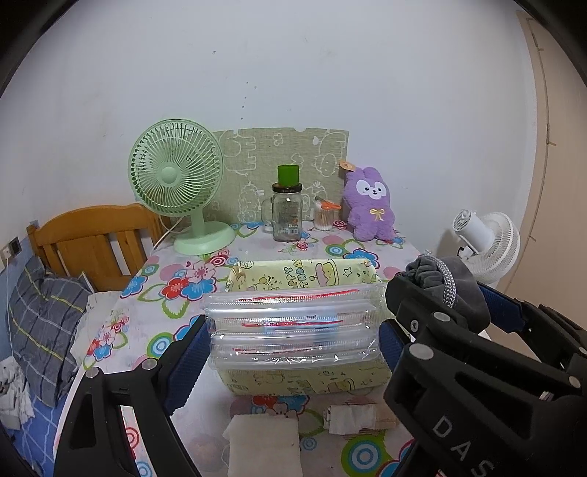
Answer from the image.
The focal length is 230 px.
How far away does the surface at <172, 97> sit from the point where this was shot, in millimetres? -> It's 457 mm away.
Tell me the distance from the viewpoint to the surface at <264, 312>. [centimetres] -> It's about 11.0 cm away.
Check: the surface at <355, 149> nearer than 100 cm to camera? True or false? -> True.
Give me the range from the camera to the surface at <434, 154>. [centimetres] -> Roughly 61.2 cm from the viewpoint.
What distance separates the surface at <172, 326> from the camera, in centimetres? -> Roughly 32.1 cm from the viewpoint.
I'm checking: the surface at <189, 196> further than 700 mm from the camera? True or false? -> False.
